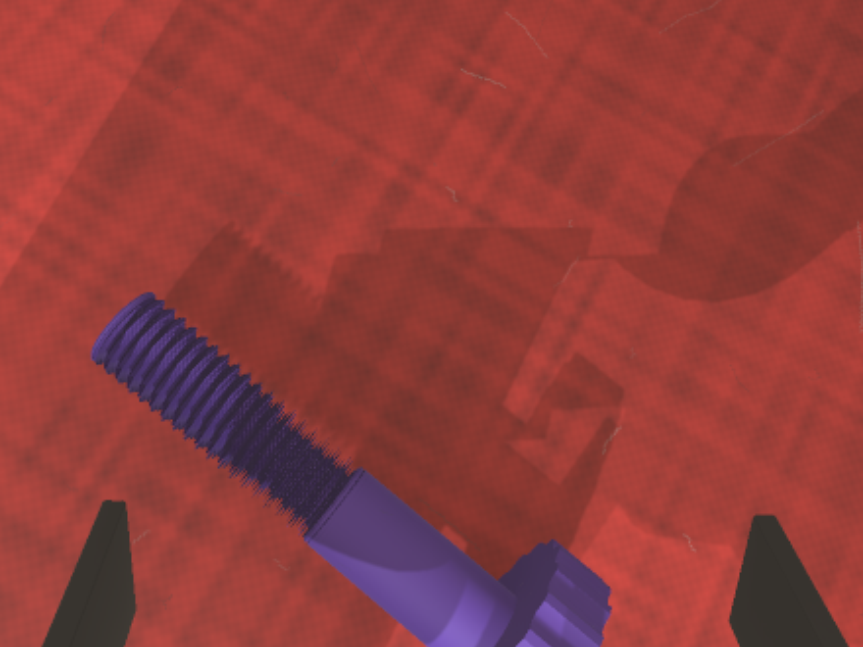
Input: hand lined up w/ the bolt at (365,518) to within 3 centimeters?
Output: yes
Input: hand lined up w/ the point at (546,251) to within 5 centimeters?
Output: yes
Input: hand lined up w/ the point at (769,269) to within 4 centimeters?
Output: no
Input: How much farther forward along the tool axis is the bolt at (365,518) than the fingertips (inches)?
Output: 0.9 inches
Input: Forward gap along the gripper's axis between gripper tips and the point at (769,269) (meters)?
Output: 0.086 meters
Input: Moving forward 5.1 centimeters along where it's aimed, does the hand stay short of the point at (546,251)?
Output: yes
